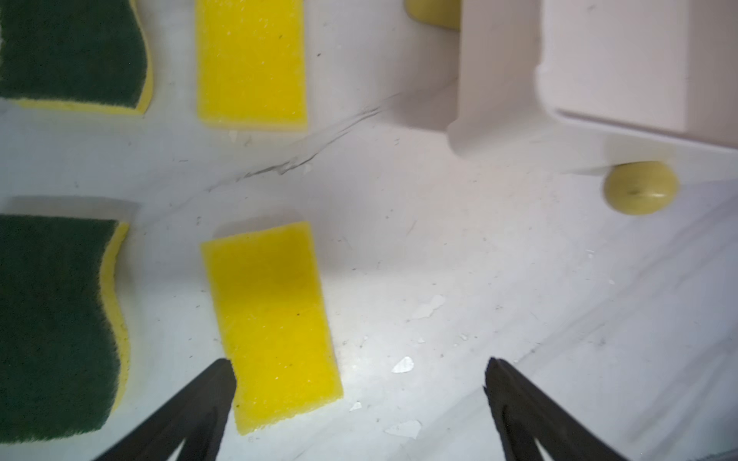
[request] How far is point (x=642, y=148) from where the picture was taken? I need it in inches. Digits only.
[reply] 4.5
[request] Point (x=155, y=429) nearer to the lens than point (x=168, y=381)? Return a boolean.
[reply] true
[request] Is point (x=383, y=204) at less than 20in from the camera? Return a boolean.
[reply] true
[request] Which is at a greater distance from the camera, point (x=207, y=296) or point (x=471, y=267)?
[reply] point (x=471, y=267)
